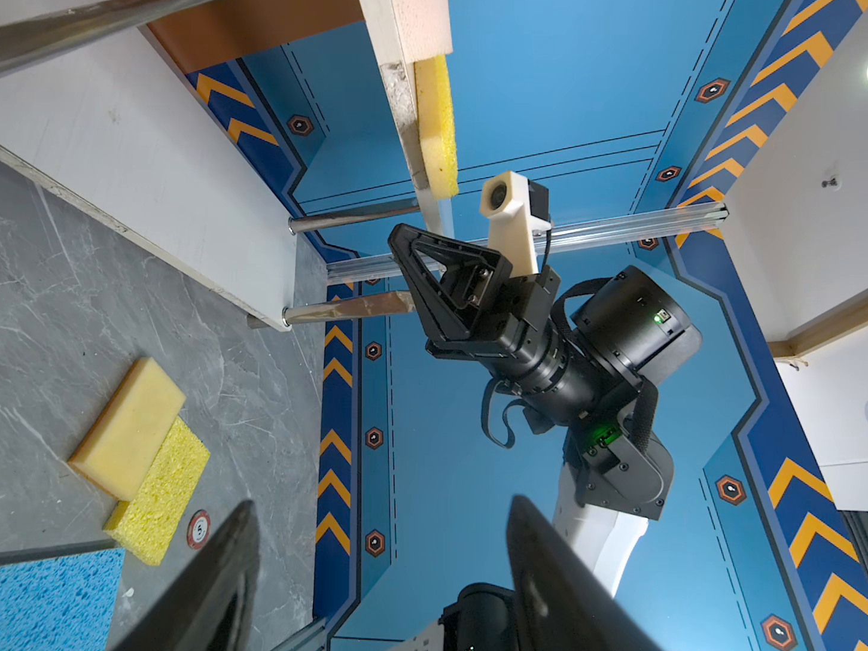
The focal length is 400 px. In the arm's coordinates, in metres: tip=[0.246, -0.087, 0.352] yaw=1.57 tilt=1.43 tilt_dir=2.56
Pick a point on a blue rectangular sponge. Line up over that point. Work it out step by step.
Blue rectangular sponge: pixel (38, 608)
Spot straight below the gripper: left of the picture
Error right in the picture ≈ 0.204 m
Error up in the picture ≈ -0.049 m
Picture right, in the arm's axes = (cos(yaw), sin(yaw)) = (cos(1.57), sin(1.57)) = (0.001, 1.000)
Picture up, in the arm's axes = (-sin(yaw), cos(yaw)) = (-1.000, 0.001)
Move = error right × picture right + error up × picture up = 0.204 × (0.001, 1.000) + (-0.049) × (-1.000, 0.001) = (0.049, 0.204) m
Target = tip + move = (0.246, -0.087) + (0.049, 0.204) = (0.295, 0.117) m
Distance to move = √(0.049² + 0.204²) = 0.210 m
Lined up already (within 0.02 m)? 0.210 ≥ 0.02, so no
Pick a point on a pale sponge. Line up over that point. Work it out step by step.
Pale sponge: pixel (114, 456)
Spot straight below the gripper: left of the picture
Error right in the picture ≈ 0.229 m
Error up in the picture ≈ 0.058 m
Picture right, in the arm's axes = (cos(yaw), sin(yaw)) = (cos(1.57), sin(1.57)) = (0.001, 1.000)
Picture up, in the arm's axes = (-sin(yaw), cos(yaw)) = (-1.000, 0.001)
Move = error right × picture right + error up × picture up = 0.229 × (0.001, 1.000) + 0.058 × (-1.000, 0.001) = (-0.058, 0.229) m
Target = tip + move = (0.246, -0.087) + (-0.058, 0.229) = (0.188, 0.142) m
Distance to move = √((-0.058)² + 0.229²) = 0.236 m
Lined up already (within 0.02 m)? 0.236 ≥ 0.02, so no
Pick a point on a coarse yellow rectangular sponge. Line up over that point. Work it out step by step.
Coarse yellow rectangular sponge: pixel (142, 523)
Spot straight below the gripper: left of the picture
Error right in the picture ≈ 0.292 m
Error up in the picture ≈ 0.006 m
Picture right, in the arm's axes = (cos(yaw), sin(yaw)) = (cos(1.57), sin(1.57)) = (0.001, 1.000)
Picture up, in the arm's axes = (-sin(yaw), cos(yaw)) = (-1.000, 0.001)
Move = error right × picture right + error up × picture up = 0.292 × (0.001, 1.000) + 0.006 × (-1.000, 0.001) = (-0.006, 0.292) m
Target = tip + move = (0.246, -0.087) + (-0.006, 0.292) = (0.240, 0.205) m
Distance to move = √((-0.006)² + 0.292²) = 0.292 m
Lined up already (within 0.02 m)? 0.292 ≥ 0.02, so no
